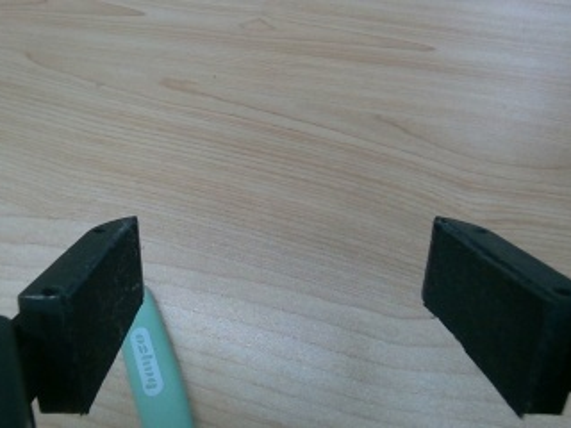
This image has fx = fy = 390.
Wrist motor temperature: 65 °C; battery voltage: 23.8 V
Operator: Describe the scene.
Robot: A light wood-grain surface fills most of the view. Two dark gripper fingers reach in from the left and right edges. A teal-green object with a rounded end and a pale oval label lies partly behind the left finger, running off the bottom of the photo.
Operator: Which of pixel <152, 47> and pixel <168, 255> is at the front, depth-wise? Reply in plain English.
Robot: Looking at pixel <152, 47> and pixel <168, 255>, the camera sits closer to pixel <168, 255>.
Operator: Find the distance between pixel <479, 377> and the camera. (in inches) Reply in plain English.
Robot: The distance from the camera to pixel <479, 377> is 5.8 inches.
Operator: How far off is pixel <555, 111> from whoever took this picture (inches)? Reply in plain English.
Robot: From the look of it, pixel <555, 111> is 8.2 inches from the camera.
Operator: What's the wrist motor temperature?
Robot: 65 °C
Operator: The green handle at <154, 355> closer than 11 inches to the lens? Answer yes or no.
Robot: yes
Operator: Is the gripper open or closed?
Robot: The gripper is open, with a wide gap between its fingers.
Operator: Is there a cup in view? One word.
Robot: No
